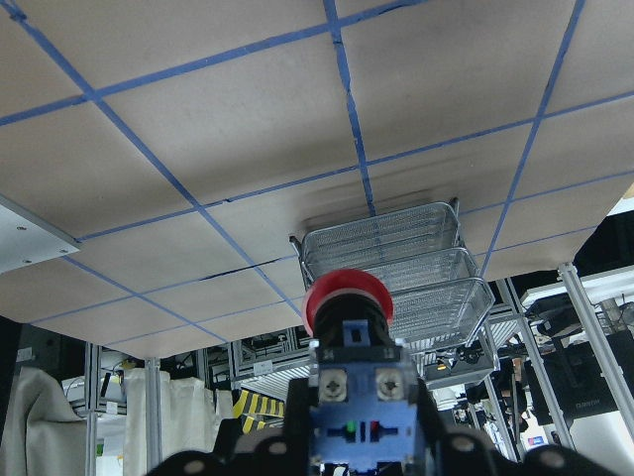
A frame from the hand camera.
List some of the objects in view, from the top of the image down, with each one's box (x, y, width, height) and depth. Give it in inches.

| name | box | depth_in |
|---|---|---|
| grey metal plate | [0, 195, 79, 79] | 24.4 |
| metal shelving rack | [294, 202, 200, 151] | 30.0 |
| metal wire basket rack | [365, 248, 112, 46] | 30.5 |
| metal wire basket rack | [390, 278, 104, 72] | 31.9 |
| white curtain | [0, 367, 86, 109] | 73.8 |

